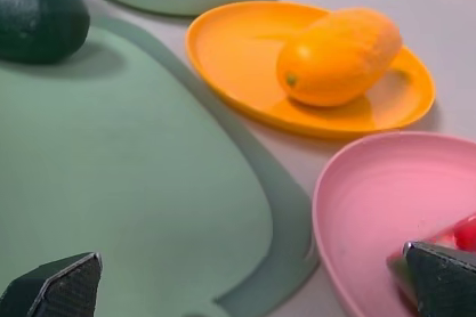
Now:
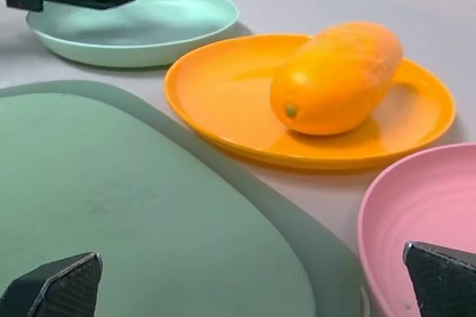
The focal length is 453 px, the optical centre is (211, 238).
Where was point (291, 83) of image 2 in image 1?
[296, 56]
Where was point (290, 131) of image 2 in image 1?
[289, 97]
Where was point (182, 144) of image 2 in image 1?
[193, 92]
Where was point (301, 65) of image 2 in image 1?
[308, 42]
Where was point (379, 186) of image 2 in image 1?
[343, 154]
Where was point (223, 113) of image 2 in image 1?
[234, 70]
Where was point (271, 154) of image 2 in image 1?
[265, 113]
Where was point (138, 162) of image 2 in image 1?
[153, 101]
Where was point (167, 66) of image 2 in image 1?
[192, 17]
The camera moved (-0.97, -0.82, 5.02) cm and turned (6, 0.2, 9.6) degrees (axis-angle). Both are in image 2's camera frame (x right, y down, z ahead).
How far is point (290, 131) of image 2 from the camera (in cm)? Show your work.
Same point in image 1: (289, 97)
Lens distortion: small
With the camera's turn undone = (289, 97) rotated by (-6, -0.2, -9.6) degrees = (265, 137)
Shift in x = 265 - 290 = -25 px
Pixels from centre = 265 - 211 = 54 px
Depth = (focal length * move right - pixels from centre * move ahead) / shift = (453 * (-0.97) - 54 * 5.02) / (-25) = (-439.41 - 271.08) / (-25) = -710.49 / (-25) = 28.4 cm
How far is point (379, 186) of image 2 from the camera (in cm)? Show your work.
Same point in image 1: (343, 154)
Lens distortion: small
With the camera's turn undone = (343, 154) rotated by (-6, -0.2, -9.6) degrees = (328, 182)
Shift in x = 328 - 379 = -51 px
Pixels from centre = 328 - 211 = 117 px
Depth = (focal length * move right - pixels from centre * move ahead) / shift = (453 * (-0.97) - 117 * 5.02) / (-51) = (-439.41 - 587.34) / (-51) = -1026.75 / (-51) = 20.1 cm
